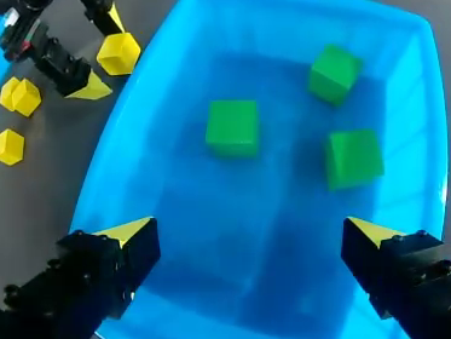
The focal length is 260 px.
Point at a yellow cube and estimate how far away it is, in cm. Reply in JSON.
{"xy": [119, 55], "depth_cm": 20.2}
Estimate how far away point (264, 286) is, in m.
0.144
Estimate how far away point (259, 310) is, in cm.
13.8
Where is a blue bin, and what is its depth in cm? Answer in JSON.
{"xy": [249, 312], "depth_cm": 13.7}
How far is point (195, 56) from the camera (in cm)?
18.6
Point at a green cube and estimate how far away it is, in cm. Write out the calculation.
Location: (233, 122)
Endpoints: (207, 128), (258, 128)
Size in pixels = 258 - 207 = 51 px
Real size ≈ 3.1 cm
Depth = focal length * real size / size in pixels = 260 * 3.1 / 51 = 15.8 cm
